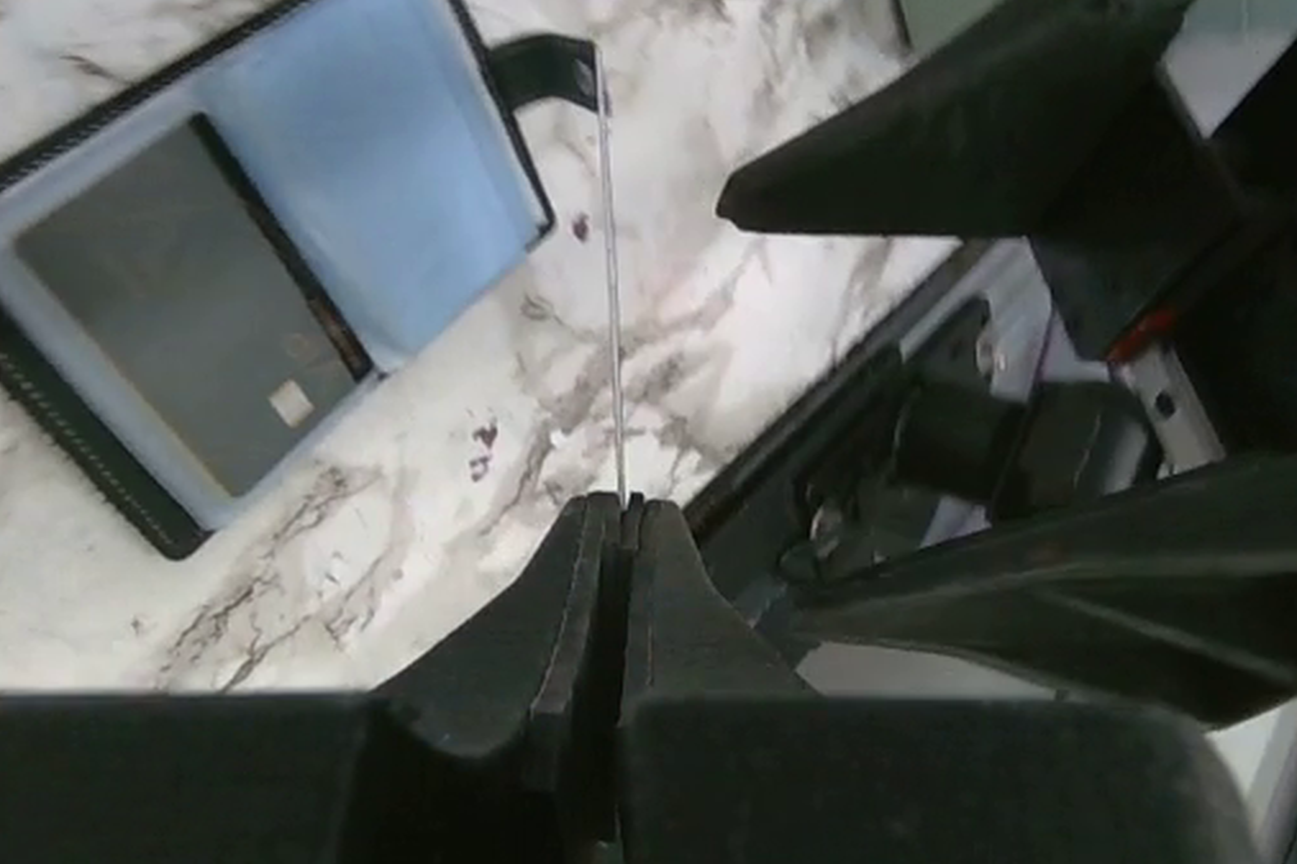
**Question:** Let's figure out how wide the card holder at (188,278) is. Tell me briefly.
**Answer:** The card holder at (188,278) measures 10 centimetres across.

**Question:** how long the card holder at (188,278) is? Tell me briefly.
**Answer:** The true length of the card holder at (188,278), not its pixel size, is 16 centimetres.

